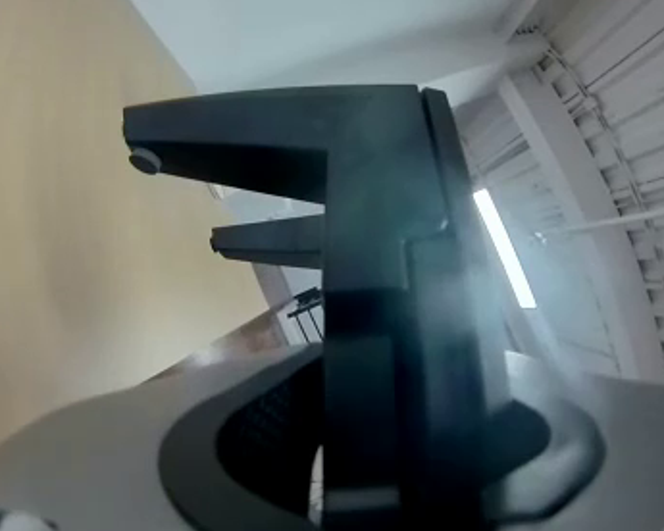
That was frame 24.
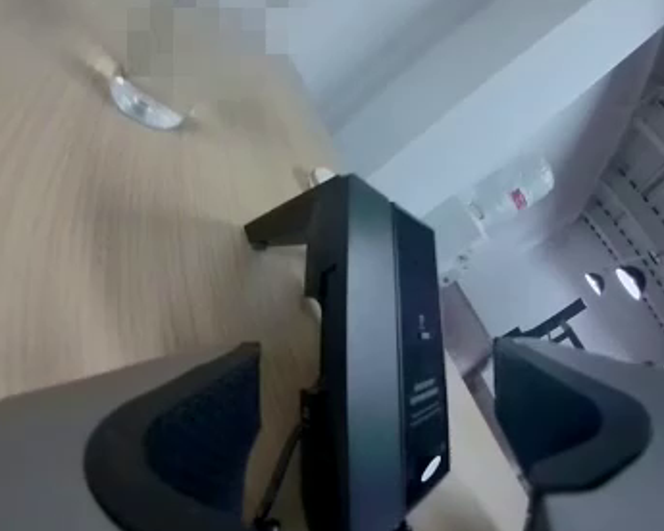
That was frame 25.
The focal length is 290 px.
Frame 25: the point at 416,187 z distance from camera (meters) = 1.03
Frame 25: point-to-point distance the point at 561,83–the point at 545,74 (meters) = 0.16
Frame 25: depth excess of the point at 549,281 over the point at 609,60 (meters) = 2.99
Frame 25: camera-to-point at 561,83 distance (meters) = 0.75
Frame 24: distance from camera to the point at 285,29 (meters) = 0.88
